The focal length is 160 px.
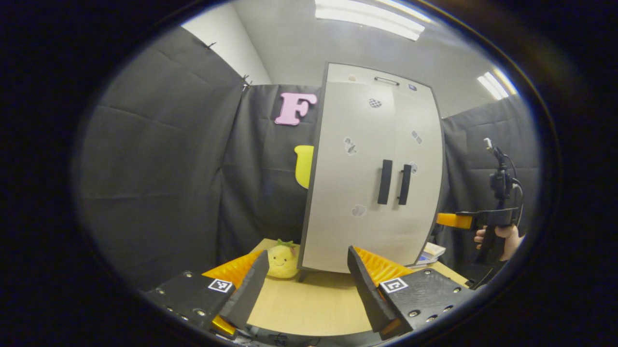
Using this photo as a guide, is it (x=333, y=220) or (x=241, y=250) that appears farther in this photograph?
(x=241, y=250)

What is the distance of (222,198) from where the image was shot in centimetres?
100.7

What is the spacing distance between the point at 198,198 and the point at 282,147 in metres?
0.715

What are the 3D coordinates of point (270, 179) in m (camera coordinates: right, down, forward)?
(-0.288, 0.039, 1.070)

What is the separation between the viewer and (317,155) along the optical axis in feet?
1.717

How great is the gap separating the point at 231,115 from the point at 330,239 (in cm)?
121.3

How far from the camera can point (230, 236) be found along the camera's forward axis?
1.013m

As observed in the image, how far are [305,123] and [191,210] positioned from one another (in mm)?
1056

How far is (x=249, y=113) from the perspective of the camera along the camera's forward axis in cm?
106.9

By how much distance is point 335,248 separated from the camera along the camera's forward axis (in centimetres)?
50.2

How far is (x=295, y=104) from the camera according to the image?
1.117 m

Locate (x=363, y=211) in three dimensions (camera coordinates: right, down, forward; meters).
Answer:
(0.179, 0.142, 0.491)

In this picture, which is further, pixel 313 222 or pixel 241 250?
pixel 241 250

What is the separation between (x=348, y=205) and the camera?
496 millimetres

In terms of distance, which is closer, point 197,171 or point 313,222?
point 313,222

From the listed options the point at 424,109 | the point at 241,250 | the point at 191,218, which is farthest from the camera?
the point at 241,250

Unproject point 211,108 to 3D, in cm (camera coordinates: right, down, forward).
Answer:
(-68.0, -51.4, 80.2)

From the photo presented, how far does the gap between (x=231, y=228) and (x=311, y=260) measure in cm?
78.3

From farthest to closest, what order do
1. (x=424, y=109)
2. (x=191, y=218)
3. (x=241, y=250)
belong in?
(x=241, y=250) > (x=191, y=218) > (x=424, y=109)

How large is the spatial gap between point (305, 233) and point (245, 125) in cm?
98.2

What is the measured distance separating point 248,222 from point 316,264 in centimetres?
72.8

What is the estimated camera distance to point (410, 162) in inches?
19.21

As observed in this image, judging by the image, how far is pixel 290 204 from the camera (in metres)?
1.081
